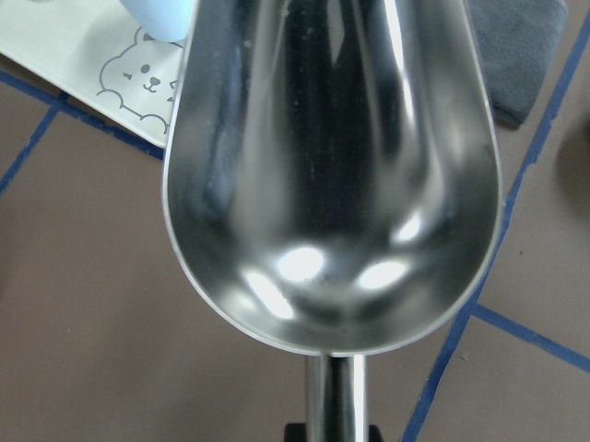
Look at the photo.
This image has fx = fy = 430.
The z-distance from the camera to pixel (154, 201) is 14.2 in.
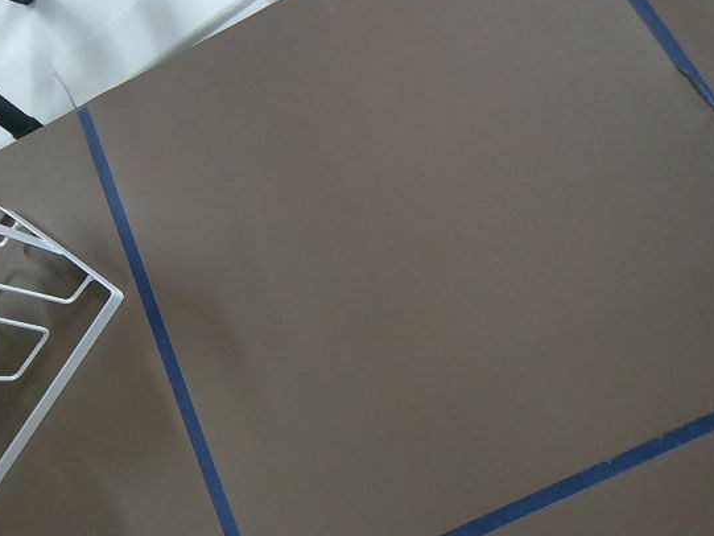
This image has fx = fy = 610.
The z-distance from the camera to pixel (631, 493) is 14.1 in.
